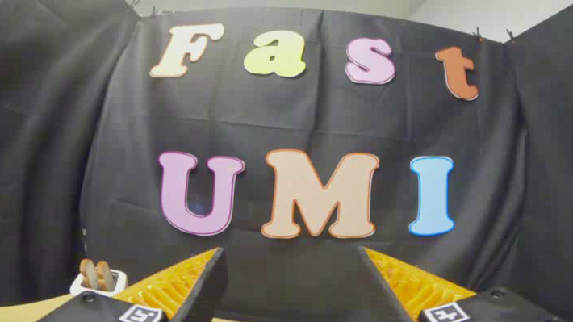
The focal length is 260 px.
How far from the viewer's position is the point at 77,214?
0.774m

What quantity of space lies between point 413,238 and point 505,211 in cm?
39.4

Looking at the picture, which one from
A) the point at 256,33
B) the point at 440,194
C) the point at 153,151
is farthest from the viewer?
the point at 256,33

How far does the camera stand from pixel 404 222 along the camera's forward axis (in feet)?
2.438

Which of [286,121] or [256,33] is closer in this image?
[286,121]

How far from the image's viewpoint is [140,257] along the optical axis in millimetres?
755

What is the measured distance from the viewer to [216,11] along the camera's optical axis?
1026mm

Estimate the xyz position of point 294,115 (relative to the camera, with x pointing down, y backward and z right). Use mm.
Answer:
(-171, -861, 25)

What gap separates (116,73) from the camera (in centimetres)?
96.0

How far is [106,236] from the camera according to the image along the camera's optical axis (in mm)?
774

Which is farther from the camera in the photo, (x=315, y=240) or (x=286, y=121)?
(x=286, y=121)

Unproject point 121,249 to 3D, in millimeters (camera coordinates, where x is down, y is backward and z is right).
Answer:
(371, -762, -590)

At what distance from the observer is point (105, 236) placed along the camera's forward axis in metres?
0.775

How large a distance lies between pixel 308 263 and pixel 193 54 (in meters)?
0.992

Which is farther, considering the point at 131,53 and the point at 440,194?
the point at 131,53

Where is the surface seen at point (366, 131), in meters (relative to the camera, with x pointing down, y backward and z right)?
(-0.110, -0.831, 0.262)

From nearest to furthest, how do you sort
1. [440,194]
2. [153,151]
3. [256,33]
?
[440,194] → [153,151] → [256,33]

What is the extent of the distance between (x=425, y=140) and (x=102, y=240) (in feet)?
4.059

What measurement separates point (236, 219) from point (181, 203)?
0.192 meters

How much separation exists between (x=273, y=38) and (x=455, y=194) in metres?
0.962

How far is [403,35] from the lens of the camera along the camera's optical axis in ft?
3.109

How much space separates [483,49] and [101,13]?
187.6 centimetres

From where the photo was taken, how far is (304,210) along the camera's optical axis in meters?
0.777
